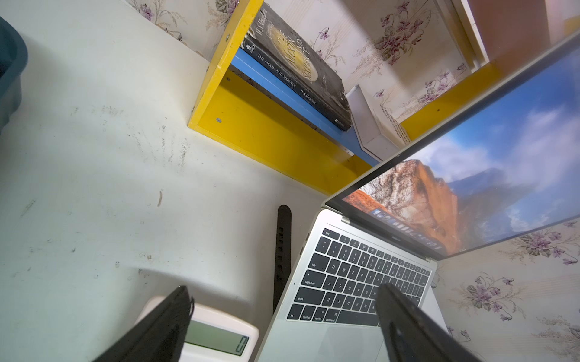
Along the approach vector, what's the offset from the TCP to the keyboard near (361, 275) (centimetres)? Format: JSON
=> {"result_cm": 11.7}
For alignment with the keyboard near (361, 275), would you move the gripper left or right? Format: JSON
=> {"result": "right"}
